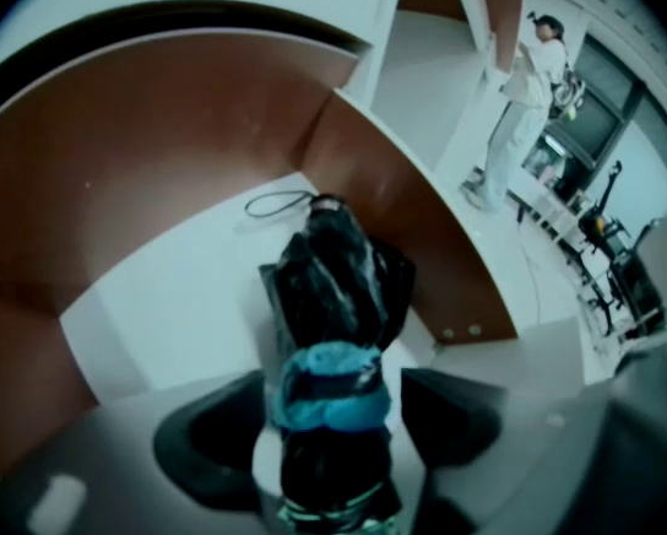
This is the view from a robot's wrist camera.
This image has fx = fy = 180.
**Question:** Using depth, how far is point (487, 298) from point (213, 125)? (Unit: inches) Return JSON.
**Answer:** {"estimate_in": 9.3}

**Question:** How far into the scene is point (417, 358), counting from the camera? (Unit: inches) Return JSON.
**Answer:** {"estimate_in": 7.1}

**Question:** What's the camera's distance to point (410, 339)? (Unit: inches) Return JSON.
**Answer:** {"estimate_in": 7.3}

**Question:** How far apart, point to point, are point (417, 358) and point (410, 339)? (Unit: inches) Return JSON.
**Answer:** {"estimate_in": 1.0}

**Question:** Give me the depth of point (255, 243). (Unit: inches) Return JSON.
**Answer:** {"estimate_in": 5.9}

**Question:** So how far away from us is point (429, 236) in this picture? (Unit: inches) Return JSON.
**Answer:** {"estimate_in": 5.6}

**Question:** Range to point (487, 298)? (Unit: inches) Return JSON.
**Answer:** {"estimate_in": 5.1}

